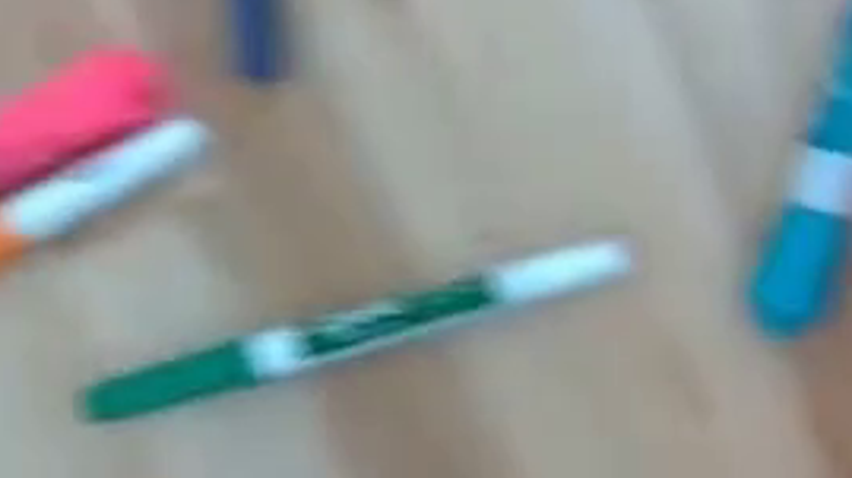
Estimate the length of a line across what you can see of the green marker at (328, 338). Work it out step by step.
True size ≈ 14.0 cm
Edges: (77, 409), (632, 254)
Apparent size = √((632 − 77)² + (409 − 254)²) = 576 px
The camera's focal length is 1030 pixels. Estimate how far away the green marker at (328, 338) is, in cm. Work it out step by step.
Depth = focal length × true size ÷ apparent size = 1030 × 14.0 ÷ 576 = 25.0 cm
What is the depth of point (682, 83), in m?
0.236
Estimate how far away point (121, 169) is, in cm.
24.5
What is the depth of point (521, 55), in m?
0.239
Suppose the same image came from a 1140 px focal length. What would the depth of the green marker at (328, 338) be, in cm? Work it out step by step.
Depth = focal length × true size ÷ apparent size = 1140 × 14.0 ÷ 576 = 27.7 cm
